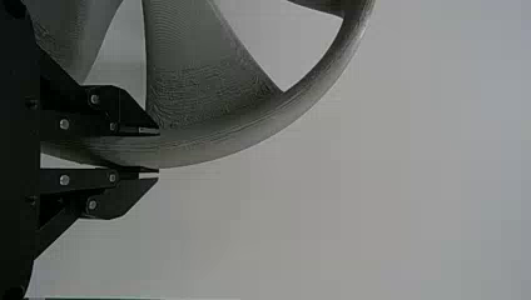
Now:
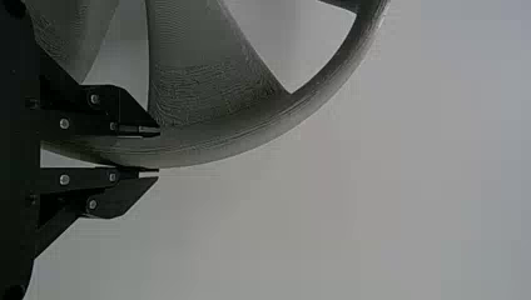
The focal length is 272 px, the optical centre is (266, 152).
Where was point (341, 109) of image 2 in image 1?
[310, 148]
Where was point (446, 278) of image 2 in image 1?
[402, 280]
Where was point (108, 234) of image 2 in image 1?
[139, 245]
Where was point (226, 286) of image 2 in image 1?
[225, 286]
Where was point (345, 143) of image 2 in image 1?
[314, 173]
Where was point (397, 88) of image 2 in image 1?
[353, 131]
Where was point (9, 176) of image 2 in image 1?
on the gripper
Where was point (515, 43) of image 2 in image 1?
[443, 94]
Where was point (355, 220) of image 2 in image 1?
[324, 233]
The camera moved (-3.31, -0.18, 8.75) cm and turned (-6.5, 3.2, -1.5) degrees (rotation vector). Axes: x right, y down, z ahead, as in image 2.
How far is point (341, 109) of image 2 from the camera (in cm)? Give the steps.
Match in image 1: (310, 148)
Lens distortion: small
Without the rotation = (310, 148) rotated by (6.5, -3.2, 1.5) degrees = (295, 118)
Disparity in x = 295 − 341 = -46 px
Pixels from centre = 295 − 266 = 29 px
Depth = (focal length × move right − pixels from centre × move ahead) / disparity = (272 × (-3.31) − 29 × 8.75) / (-46) = (-900.32 − 253.75) / (-46) = -1154.07 / (-46) = 25.1 cm
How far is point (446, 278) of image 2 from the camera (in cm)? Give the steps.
Match in image 1: (402, 280)
Lens distortion: small
Without the rotation = (402, 280) rotated by (6.5, -3.2, 1.5) degrees = (375, 244)
Disparity in x = 375 − 446 = -71 px
Pixels from centre = 375 − 266 = 109 px
Depth = (focal length × move right − pixels from centre × move ahead) / disparity = (272 × (-3.31) − 109 × 8.75) / (-71) = (-900.32 − 953.75) / (-71) = -1854.07 / (-71) = 26.1 cm
